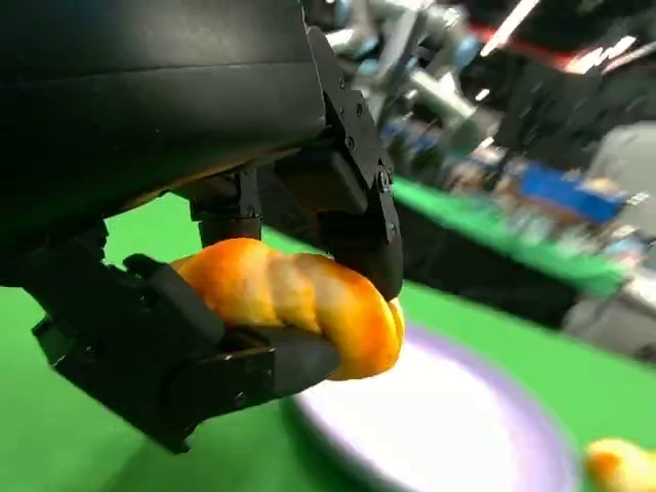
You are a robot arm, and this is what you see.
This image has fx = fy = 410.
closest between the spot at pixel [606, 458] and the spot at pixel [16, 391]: The spot at pixel [16, 391]
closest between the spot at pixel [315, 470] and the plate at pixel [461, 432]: The spot at pixel [315, 470]
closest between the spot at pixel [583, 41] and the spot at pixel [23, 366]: The spot at pixel [23, 366]
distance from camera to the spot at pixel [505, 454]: 0.26m
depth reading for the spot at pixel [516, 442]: 0.27m
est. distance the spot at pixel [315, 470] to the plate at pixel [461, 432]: 0.12m
